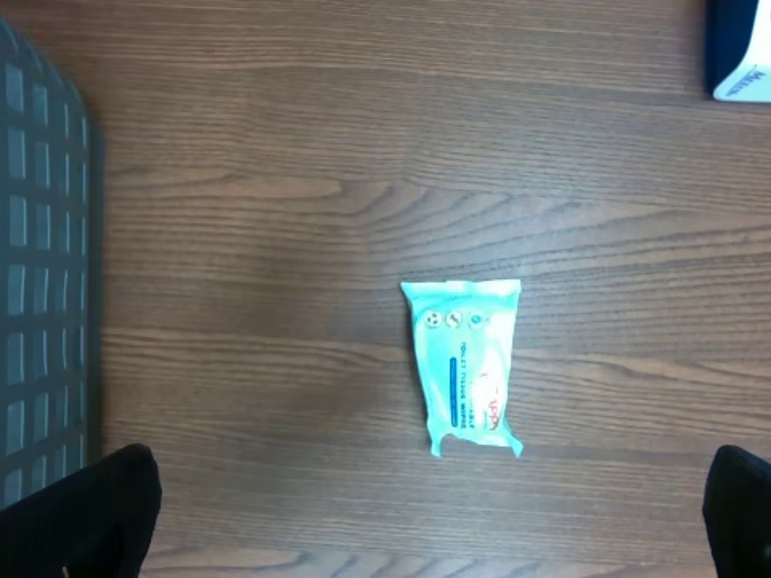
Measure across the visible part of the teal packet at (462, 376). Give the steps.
Actual span: about 11.5 cm
Edges: (460, 281), (464, 438)
Apparent span = sqrt((464 - 460)^2 + (438 - 281)^2) = 157 px
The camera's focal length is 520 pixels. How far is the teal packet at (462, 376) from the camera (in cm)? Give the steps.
Depth = focal length * actual span / apparent span = 520 * 11.5 / 157 = 38.1 cm
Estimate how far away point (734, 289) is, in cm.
41.3
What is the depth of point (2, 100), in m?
0.265
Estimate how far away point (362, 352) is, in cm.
40.0
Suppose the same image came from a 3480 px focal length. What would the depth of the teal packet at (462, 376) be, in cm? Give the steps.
Depth = focal length * actual span / apparent span = 3480 * 11.5 / 157 = 254.9 cm
